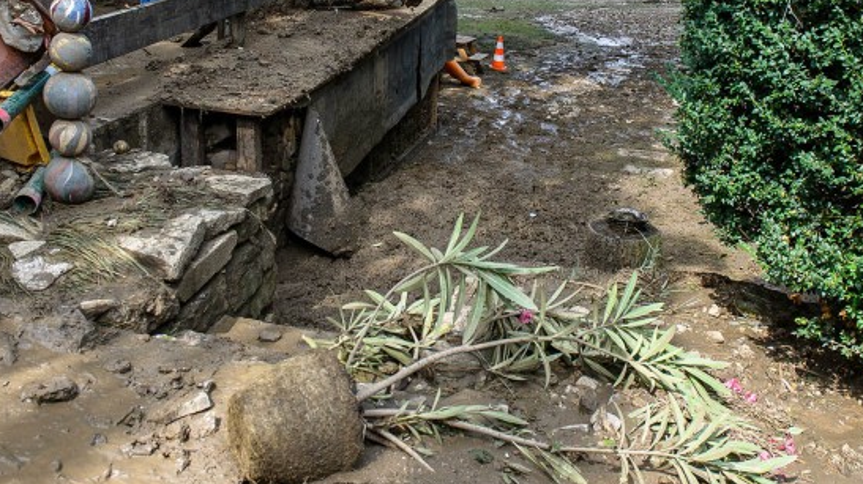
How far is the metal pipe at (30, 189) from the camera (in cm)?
415.6
